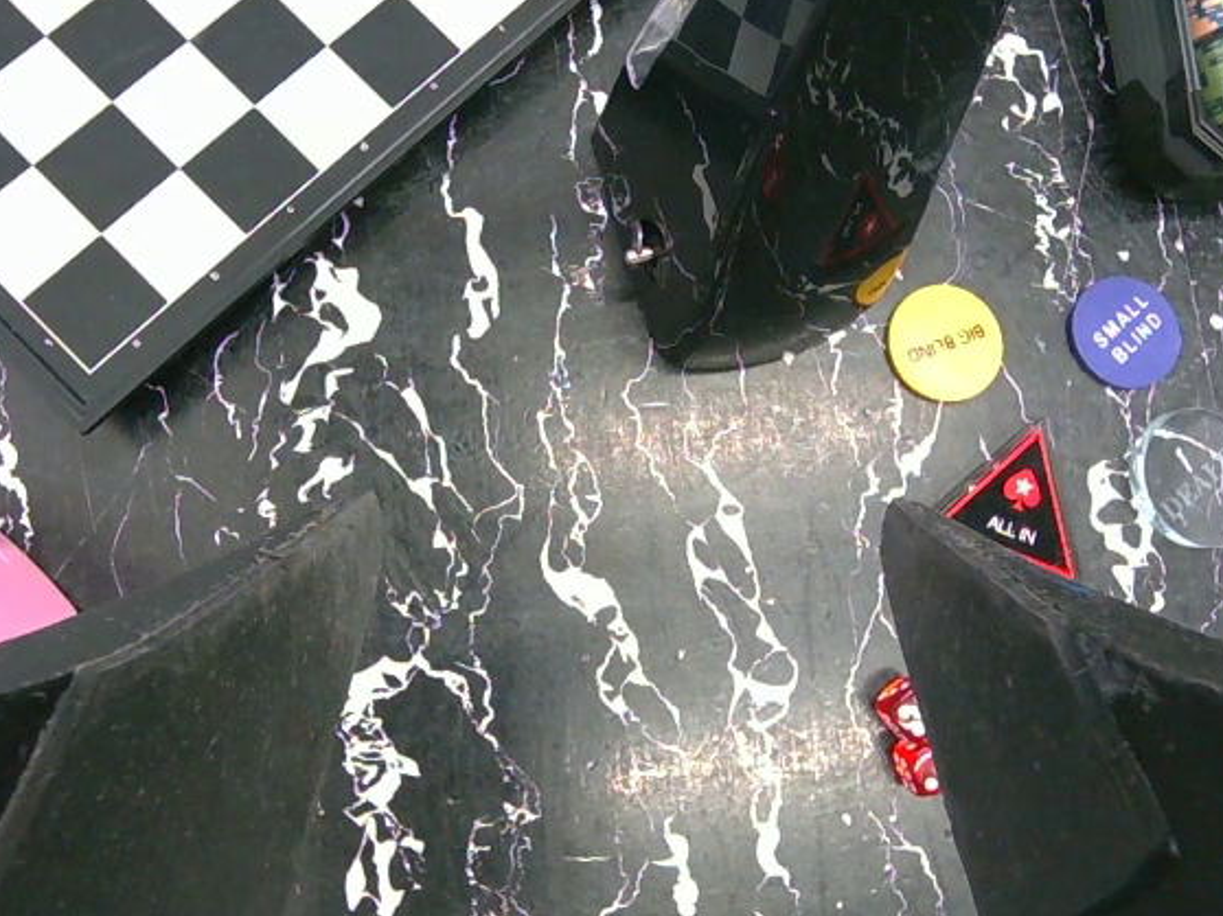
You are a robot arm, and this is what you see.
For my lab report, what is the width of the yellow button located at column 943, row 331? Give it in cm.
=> About 4.8 centimetres across.
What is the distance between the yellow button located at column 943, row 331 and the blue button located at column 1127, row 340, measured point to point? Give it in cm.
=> I get 8.0 centimetres.
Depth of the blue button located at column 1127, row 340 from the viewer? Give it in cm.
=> About 35.3 centimetres.
